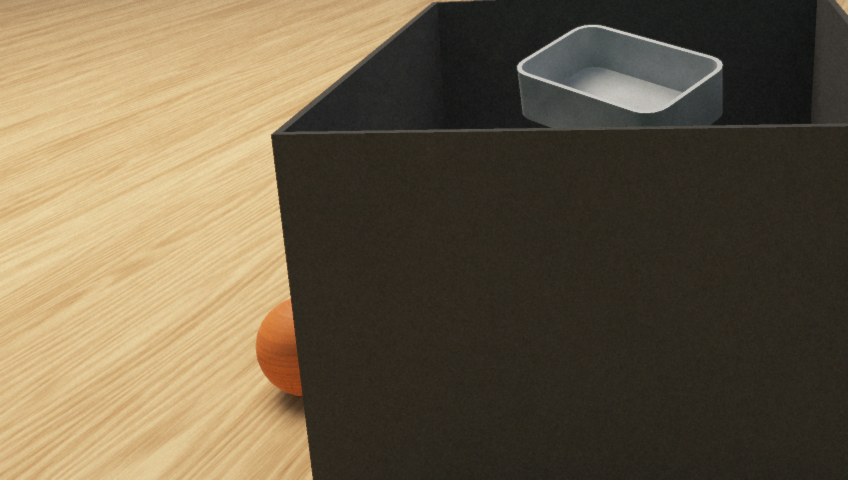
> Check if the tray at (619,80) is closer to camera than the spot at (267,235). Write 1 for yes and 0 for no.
1
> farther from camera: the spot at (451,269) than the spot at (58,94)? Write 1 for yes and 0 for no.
0
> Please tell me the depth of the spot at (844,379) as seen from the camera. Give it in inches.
20.6 inches
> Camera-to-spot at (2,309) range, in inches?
36.8 inches
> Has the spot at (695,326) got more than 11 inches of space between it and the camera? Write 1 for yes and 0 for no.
1
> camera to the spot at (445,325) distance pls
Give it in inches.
21.9 inches
